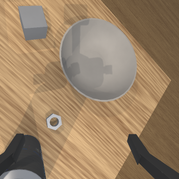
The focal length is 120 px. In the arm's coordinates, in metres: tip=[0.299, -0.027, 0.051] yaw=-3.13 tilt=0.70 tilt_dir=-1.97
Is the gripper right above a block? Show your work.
Block: pixel (33, 22)
Going straight down, the gripper lands at: (53, 121)
Gap right in the image ≈ -0.044 m
Gap up in the image ≈ 0.169 m
Image right, in the arm's axes = (cos(yaw), sin(yaw)) = (cos(-3.13), sin(-3.13)) = (-1.000, -0.012)
Image up, in the arm's axes = (-sin(yaw), cos(yaw)) = (0.012, -1.000)
Move = gap right × image right + gap up × image up = -0.044 × (-1.000, -0.012) + 0.169 × (0.012, -1.000) = (0.046, -0.168) m
New position = tip + move = (0.299, -0.027) + (0.046, -0.168) = (0.345, -0.195) m
Length of the move = √(0.046² + (-0.168)²) = 0.174 m
Lined up (within 0.02 m)? 0.174 ≥ 0.02, so no
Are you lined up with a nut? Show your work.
Nut: pixel (56, 124)
Going straight down, the gripper lands at: (53, 121)
Gap right in the image ≈ 0.005 m
Gap up in the image ≈ -0.005 m
Image right, in the arm's axes = (cos(yaw), sin(yaw)) = (cos(-3.13), sin(-3.13)) = (-1.000, -0.012)
Image up, in the arm's axes = (-sin(yaw), cos(yaw)) = (0.012, -1.000)
Move = gap right × image right + gap up × image up = 0.005 × (-1.000, -0.012) + (-0.005) × (0.012, -1.000) = (-0.005, 0.005) m
New position = tip + move = (0.299, -0.027) + (-0.005, 0.005) = (0.294, -0.022) m
Length of the move = √((-0.005)² + 0.005²) = 0.007 m
Lined up (within 0.02 m)? 0.007 < 0.02, so yes
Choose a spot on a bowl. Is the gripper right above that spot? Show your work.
Bowl: pixel (98, 59)
Going straight down, the gripper lands at: (53, 121)
Gap right in the image ≈ 0.098 m
Gap up in the image ≈ 0.133 m
Image right, in the arm's axes = (cos(yaw), sin(yaw)) = (cos(-3.13), sin(-3.13)) = (-1.000, -0.012)
Image up, in the arm's axes = (-sin(yaw), cos(yaw)) = (0.012, -1.000)
Move = gap right × image right + gap up × image up = 0.098 × (-1.000, -0.012) + 0.133 × (0.012, -1.000) = (-0.096, -0.134) m
New position = tip + move = (0.299, -0.027) + (-0.096, -0.134) = (0.203, -0.161) m
Length of the move = √((-0.096)² + (-0.134)²) = 0.165 m
Lined up (within 0.02 m)? 0.165 ≥ 0.02, so no
